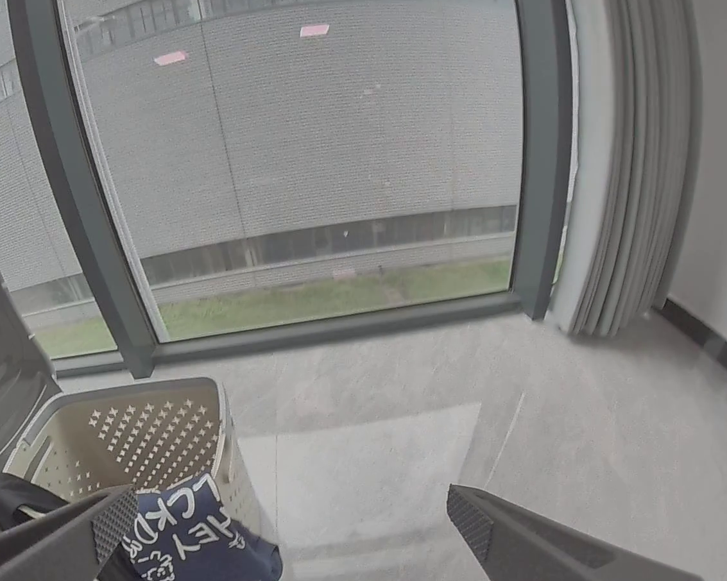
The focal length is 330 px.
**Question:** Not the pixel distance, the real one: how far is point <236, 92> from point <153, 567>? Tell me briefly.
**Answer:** roughly 1.063 metres

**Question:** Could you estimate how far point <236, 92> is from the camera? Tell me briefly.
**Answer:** Somewhere near 0.821 metres.

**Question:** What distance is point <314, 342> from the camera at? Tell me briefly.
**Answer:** 1.173 metres or so.

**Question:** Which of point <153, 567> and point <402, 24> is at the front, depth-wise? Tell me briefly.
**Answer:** Point <153, 567> sits closer.

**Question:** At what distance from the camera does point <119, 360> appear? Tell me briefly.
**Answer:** Roughly 1.037 metres from the viewpoint.

